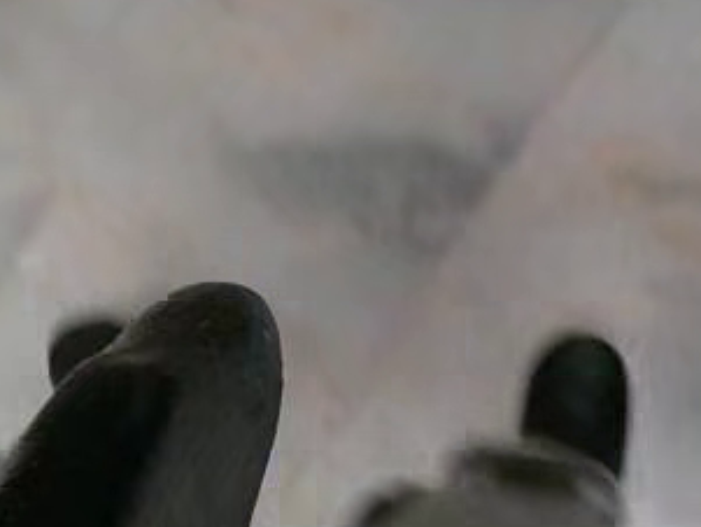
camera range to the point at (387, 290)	67.8 cm
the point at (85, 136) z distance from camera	74.8 cm
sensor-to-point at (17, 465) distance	7.0 cm
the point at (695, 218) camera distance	63.3 cm
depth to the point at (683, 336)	62.6 cm
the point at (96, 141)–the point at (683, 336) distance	46.3 cm
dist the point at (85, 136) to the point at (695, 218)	46.4 cm
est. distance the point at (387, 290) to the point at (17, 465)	61.0 cm
